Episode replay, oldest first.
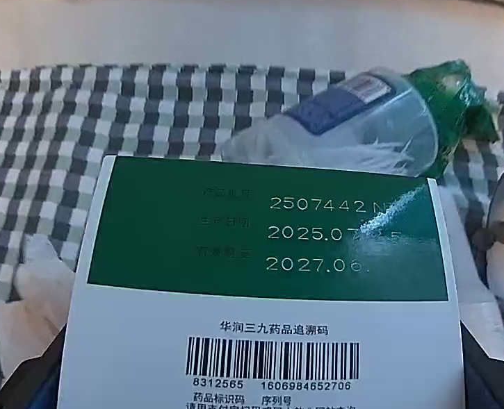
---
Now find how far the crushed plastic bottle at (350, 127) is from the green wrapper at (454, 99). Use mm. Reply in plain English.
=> They're about 76 millimetres apart.
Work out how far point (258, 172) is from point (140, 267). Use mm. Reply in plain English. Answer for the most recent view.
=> approx 37 millimetres
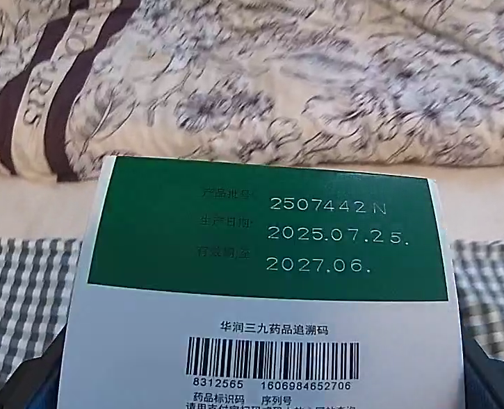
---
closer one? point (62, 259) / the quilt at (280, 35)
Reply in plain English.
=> That would be point (62, 259).
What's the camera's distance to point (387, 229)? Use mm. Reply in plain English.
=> I'd estimate 101 millimetres.
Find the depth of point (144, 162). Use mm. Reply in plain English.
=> Depth: 108 millimetres.
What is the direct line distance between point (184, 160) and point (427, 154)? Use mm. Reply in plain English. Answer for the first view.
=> I'd say 127 millimetres.
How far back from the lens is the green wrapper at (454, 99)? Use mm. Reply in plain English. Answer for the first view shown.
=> Its depth is about 201 millimetres.
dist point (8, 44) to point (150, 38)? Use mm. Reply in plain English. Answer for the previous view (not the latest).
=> About 133 millimetres.
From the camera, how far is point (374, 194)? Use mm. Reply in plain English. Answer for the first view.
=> About 105 millimetres from the camera.
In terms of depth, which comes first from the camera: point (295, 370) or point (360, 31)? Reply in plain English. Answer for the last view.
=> Looks like point (295, 370).
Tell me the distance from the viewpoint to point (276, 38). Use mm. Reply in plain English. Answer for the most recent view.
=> Close to 611 millimetres.
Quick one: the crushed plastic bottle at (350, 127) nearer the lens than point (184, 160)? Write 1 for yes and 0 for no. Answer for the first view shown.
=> 0
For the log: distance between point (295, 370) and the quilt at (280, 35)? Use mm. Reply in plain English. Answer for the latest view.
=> Around 605 millimetres.
